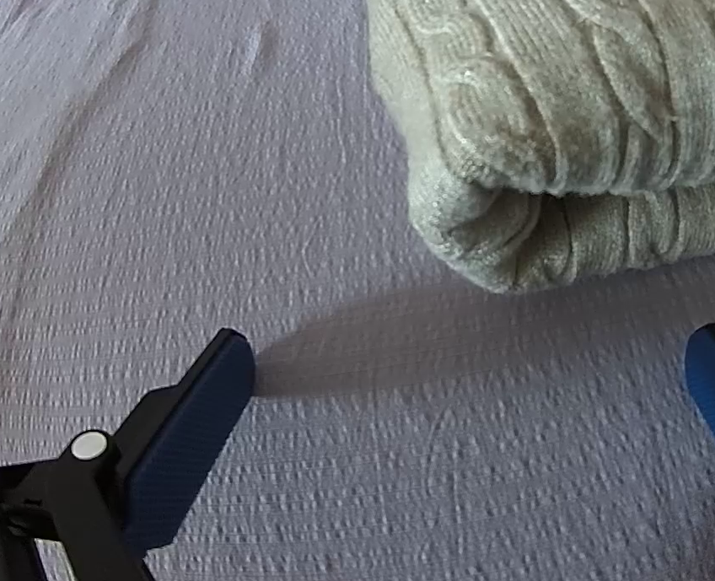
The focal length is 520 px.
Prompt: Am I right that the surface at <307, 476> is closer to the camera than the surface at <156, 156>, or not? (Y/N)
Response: Y

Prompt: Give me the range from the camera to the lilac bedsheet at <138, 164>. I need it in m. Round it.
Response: 0.16 m

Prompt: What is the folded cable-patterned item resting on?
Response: It is resting on a textured greyish-purple cloth.

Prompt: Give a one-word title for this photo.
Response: Knitwear

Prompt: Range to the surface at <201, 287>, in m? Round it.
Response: 0.14 m

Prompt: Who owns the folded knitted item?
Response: The photo can't show that.

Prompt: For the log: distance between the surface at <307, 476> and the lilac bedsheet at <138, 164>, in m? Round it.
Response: 0.12 m

